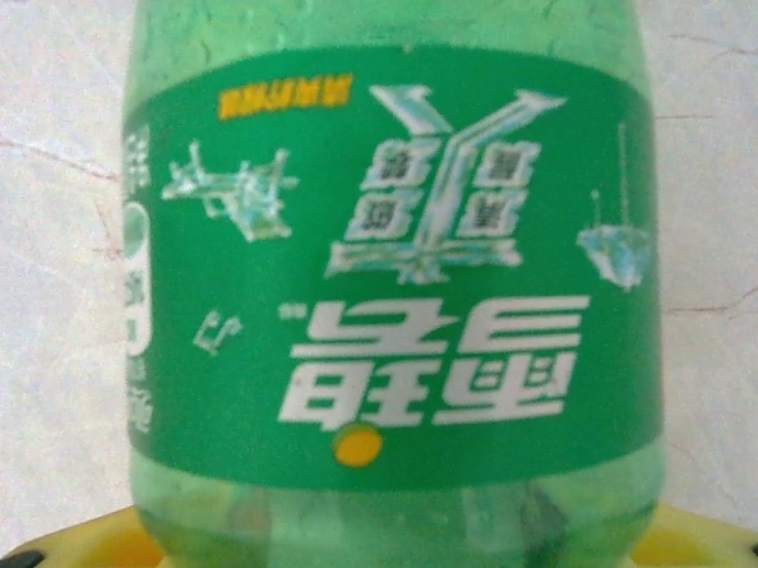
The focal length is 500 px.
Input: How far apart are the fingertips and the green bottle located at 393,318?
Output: 2.2 in.
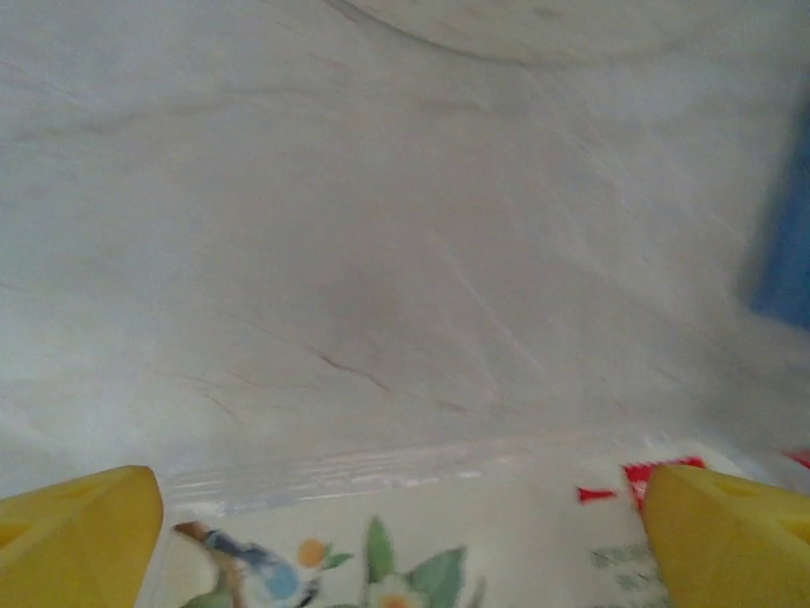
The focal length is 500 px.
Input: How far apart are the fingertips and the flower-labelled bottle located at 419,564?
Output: 2.6 in.
